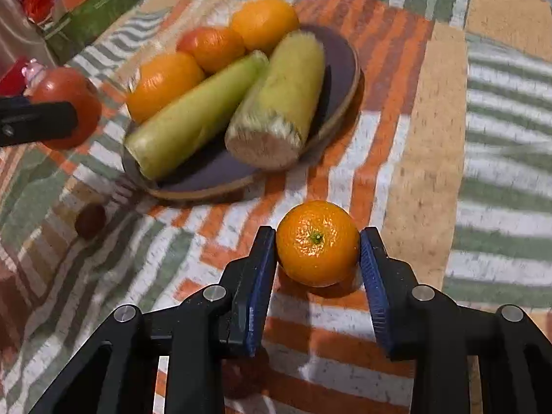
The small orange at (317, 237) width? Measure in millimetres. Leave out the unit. 31
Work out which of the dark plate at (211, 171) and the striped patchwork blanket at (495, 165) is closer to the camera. striped patchwork blanket
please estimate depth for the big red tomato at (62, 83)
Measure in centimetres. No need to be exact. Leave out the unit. 11
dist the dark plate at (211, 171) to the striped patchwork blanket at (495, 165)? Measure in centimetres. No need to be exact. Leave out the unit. 16
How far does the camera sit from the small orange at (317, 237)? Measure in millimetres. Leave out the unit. 106
